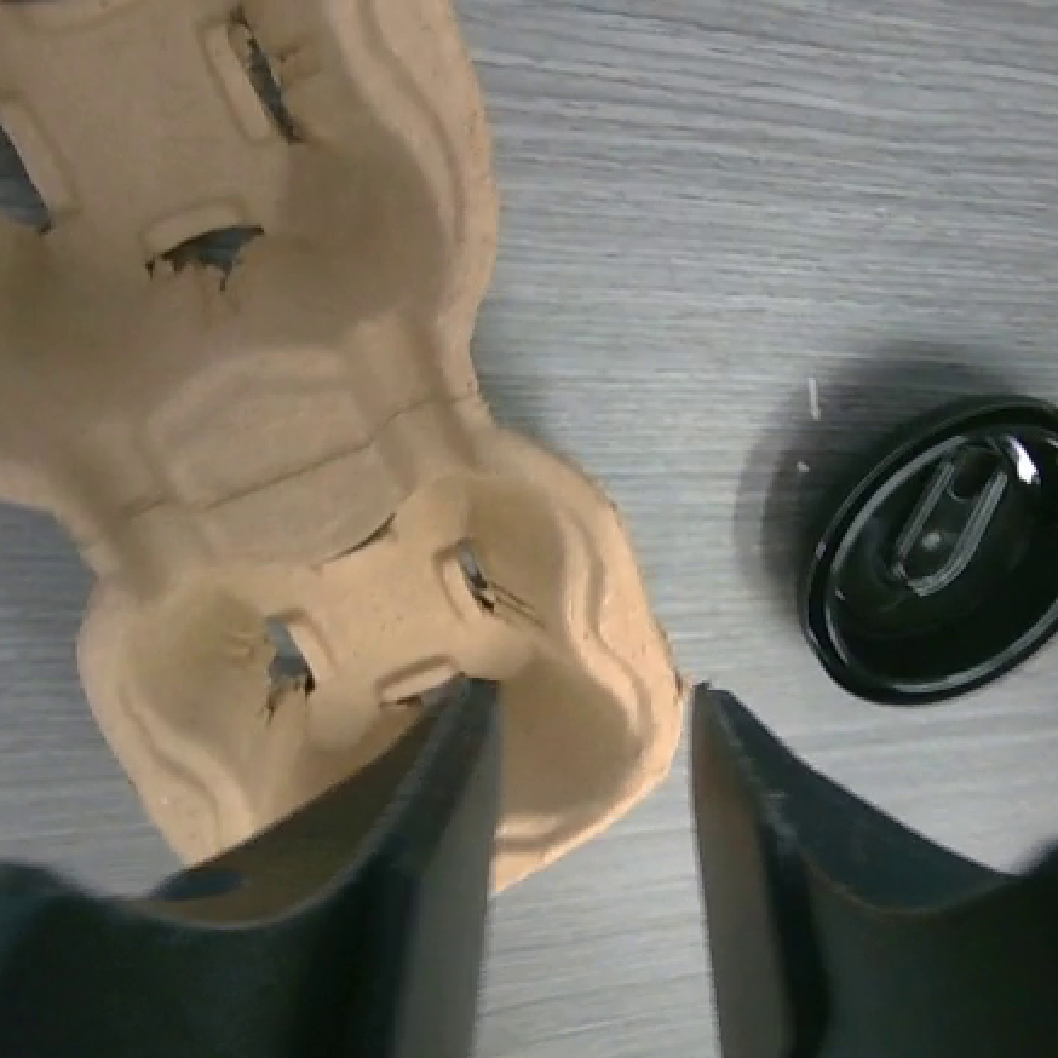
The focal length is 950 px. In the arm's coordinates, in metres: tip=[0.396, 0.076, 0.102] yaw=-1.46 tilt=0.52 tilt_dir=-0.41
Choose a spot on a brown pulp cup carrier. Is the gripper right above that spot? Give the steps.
Brown pulp cup carrier: pixel (260, 437)
Where the gripper would land: (531, 584)
Error right in the image ≈ -0.046 m
Error up in the image ≈ 0.036 m
Image right, in the arm's axes = (cos(yaw), sin(yaw)) = (cos(-1.46), sin(-1.46)) = (0.111, -0.994)
Image up, in the arm's axes = (-sin(yaw), cos(yaw)) = (0.994, 0.111)
Move = error right · image right + error up · image up = -0.046 · (0.111, -0.994) + 0.036 · (0.994, 0.111) = (0.031, 0.050) m
Target = tip + move = (0.396, 0.076) + (0.031, 0.050) = (0.427, 0.126) m
Length of the move = √(0.031² + 0.050²) = 0.059 m
Lined up (within 0.02 m)? 0.059 ≥ 0.02, so no
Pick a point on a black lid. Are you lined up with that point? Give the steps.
Black lid: pixel (959, 555)
Where the gripper would land: (531, 584)
Error right in the image ≈ 0.126 m
Error up in the image ≈ -0.022 m (measured parallel to the ground, though from here the point appears above the landing spot)
Image right, in the arm's axes = (cos(yaw), sin(yaw)) = (cos(-1.46), sin(-1.46)) = (0.111, -0.994)
Image up, in the arm's axes = (-sin(yaw), cos(yaw)) = (0.994, 0.111)
Move = error right · image right + error up · image up = 0.126 · (0.111, -0.994) + (-0.022) · (0.994, 0.111) = (-0.008, -0.128) m
Target = tip + move = (0.396, 0.076) + (-0.008, -0.128) = (0.388, -0.052) m
Length of the move = √((-0.008)² + (-0.128)²) = 0.128 m
Lined up (within 0.02 m)? 0.128 ≥ 0.02, so no
